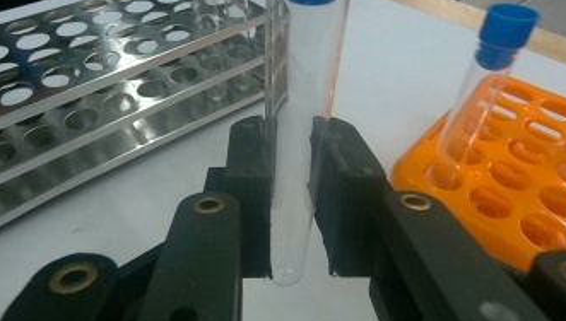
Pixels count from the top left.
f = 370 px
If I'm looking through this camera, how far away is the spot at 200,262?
The spot at 200,262 sits about 5.8 centimetres away.

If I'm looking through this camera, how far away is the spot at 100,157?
The spot at 100,157 sits about 22.2 centimetres away.

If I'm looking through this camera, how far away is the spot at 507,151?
The spot at 507,151 sits about 19.2 centimetres away.

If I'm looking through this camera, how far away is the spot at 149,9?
The spot at 149,9 sits about 24.0 centimetres away.

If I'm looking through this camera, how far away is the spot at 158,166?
The spot at 158,166 sits about 24.3 centimetres away.

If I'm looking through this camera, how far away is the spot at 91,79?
The spot at 91,79 sits about 18.7 centimetres away.

